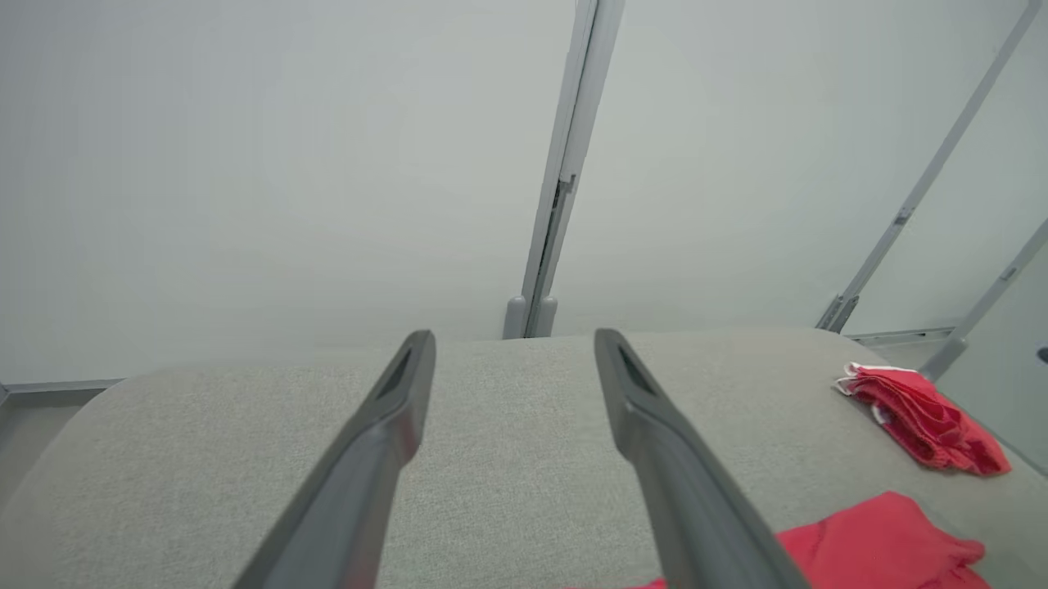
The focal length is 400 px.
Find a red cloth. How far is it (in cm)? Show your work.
Location: (947, 442)
Opposite edges: (903, 447), (946, 398)
Size in pixels = √((946 − 903)² + (447 − 398)²) = 65 px
Actual size ≈ 7.2 cm
Depth = focal length × actual size / size in pixels = 400 × 7.2 / 65 = 44.3 cm
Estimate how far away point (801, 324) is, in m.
1.215
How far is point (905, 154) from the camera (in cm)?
94.4
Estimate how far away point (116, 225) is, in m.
0.564
